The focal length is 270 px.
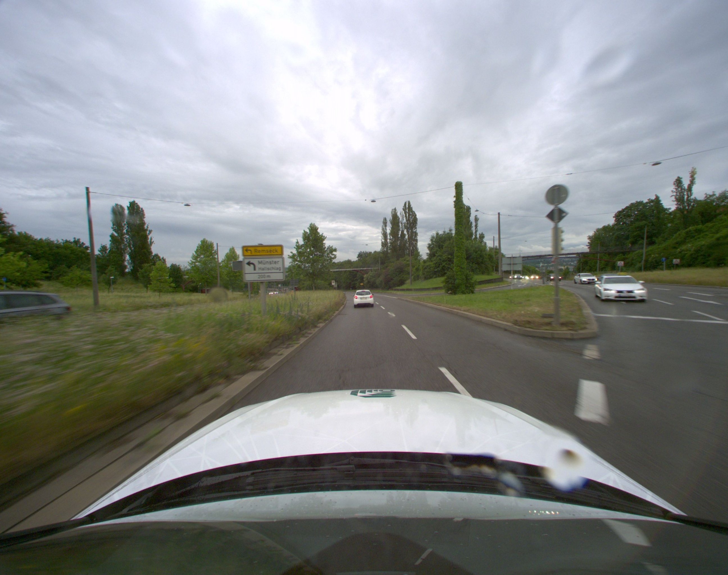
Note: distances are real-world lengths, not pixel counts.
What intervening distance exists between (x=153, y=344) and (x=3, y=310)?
7337 mm

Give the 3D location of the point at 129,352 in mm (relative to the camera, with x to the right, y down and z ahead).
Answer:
(-3178, 876, 3614)

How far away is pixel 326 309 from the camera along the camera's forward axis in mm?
14257

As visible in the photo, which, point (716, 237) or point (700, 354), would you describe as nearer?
point (700, 354)

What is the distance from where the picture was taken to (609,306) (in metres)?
12.9

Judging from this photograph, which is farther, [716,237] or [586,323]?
[716,237]

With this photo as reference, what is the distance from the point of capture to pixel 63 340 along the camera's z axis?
12.6ft

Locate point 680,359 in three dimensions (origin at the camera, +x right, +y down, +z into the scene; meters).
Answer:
(5.86, 1.37, 5.12)

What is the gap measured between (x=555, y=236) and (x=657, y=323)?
4.40 m

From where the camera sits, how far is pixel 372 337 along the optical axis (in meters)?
8.64

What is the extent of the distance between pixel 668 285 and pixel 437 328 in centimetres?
2949

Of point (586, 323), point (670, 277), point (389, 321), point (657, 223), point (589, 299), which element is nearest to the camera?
point (586, 323)

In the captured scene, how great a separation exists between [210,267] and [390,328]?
5318 cm

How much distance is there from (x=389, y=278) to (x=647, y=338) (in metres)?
60.0

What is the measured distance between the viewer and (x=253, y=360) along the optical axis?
5.24 m

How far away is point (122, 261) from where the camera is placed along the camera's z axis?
2872 inches

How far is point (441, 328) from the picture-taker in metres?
9.80

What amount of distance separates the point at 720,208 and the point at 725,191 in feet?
21.0

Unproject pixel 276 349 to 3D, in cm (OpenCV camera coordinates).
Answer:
(-227, 153, 665)

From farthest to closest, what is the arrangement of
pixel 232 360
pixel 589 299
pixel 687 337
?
pixel 589 299
pixel 687 337
pixel 232 360

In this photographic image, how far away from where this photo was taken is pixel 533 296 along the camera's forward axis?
18195mm

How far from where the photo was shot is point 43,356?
320 cm

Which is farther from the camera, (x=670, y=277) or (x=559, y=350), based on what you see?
(x=670, y=277)
